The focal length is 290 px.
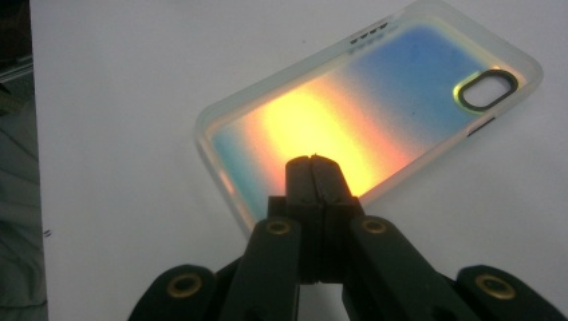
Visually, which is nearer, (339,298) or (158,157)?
(339,298)

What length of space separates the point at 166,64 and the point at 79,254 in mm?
101

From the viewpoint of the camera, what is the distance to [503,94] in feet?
0.452

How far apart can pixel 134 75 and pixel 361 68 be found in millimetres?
120

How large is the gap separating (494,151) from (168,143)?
0.146 meters

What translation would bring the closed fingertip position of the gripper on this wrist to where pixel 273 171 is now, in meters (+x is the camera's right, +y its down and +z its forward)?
(-0.013, -0.001, 0.015)

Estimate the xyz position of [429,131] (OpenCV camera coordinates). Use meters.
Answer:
(0.066, -0.013, 0.131)

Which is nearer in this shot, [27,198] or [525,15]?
[525,15]

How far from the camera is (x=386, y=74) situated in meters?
0.147

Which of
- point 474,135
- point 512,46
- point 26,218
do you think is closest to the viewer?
point 474,135

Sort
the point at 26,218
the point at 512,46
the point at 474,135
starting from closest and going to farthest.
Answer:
the point at 474,135, the point at 512,46, the point at 26,218

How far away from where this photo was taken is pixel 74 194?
5.02 inches

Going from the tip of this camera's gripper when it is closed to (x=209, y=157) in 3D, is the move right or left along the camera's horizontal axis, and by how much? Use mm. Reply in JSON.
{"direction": "left", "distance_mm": 42}

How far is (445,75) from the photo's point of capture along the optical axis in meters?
0.144

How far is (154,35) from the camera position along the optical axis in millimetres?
168

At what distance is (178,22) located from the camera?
6.77 inches

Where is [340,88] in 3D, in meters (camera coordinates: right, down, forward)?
(0.028, -0.035, 0.144)

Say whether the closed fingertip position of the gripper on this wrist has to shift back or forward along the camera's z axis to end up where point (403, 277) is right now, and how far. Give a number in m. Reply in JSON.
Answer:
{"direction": "back", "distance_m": 0.062}

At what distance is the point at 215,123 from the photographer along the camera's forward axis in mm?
139

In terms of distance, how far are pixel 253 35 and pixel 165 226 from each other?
0.112 meters

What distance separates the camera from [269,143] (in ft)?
0.436

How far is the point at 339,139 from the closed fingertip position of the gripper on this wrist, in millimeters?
30

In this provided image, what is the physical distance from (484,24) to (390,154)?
0.101 metres

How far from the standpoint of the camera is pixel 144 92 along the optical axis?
0.150m

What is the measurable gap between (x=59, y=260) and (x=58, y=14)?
155 millimetres

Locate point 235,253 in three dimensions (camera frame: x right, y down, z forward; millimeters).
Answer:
(-19, 36, 113)

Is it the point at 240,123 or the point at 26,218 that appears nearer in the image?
the point at 240,123
